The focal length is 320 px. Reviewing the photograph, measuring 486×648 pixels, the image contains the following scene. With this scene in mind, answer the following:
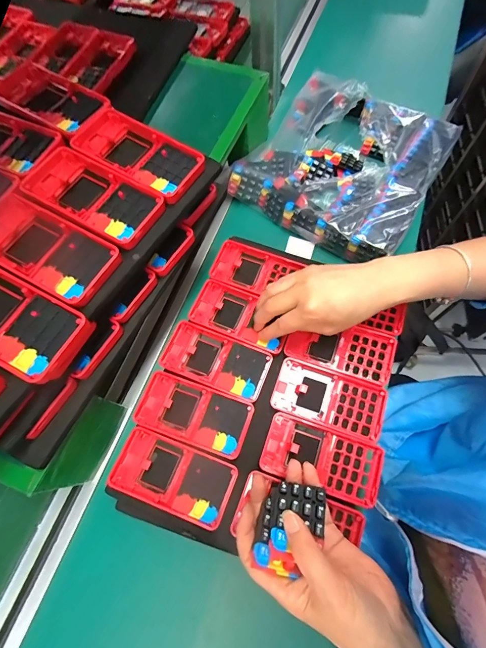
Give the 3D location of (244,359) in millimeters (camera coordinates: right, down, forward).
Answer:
(4, 44, 372)

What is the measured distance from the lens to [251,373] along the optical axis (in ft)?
1.21

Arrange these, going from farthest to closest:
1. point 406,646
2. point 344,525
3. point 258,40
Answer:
point 258,40, point 344,525, point 406,646

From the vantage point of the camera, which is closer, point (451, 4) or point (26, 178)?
point (26, 178)

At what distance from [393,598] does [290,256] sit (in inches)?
14.46

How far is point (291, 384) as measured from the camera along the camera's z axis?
0.36m

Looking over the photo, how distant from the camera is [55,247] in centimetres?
29.3

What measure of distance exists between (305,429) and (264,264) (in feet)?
0.71

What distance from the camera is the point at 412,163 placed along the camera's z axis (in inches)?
18.75

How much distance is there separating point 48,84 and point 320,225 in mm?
361

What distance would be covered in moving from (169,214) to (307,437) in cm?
27.6

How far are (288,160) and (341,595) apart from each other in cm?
55.2

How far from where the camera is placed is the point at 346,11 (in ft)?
2.96

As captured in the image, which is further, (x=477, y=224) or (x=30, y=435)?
(x=477, y=224)

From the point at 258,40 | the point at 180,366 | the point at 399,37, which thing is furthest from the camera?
the point at 399,37

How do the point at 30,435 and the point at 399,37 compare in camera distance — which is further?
the point at 399,37

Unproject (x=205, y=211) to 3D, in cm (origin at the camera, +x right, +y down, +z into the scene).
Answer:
(-4.0, -12.7, 37.5)

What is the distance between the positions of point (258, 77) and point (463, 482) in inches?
22.25

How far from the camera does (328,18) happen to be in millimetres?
933

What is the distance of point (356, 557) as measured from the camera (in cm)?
26.0

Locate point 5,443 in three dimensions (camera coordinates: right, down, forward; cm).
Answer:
(-18.9, 9.8, 26.9)

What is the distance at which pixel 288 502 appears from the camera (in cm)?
26.9

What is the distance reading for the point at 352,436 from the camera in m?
0.33
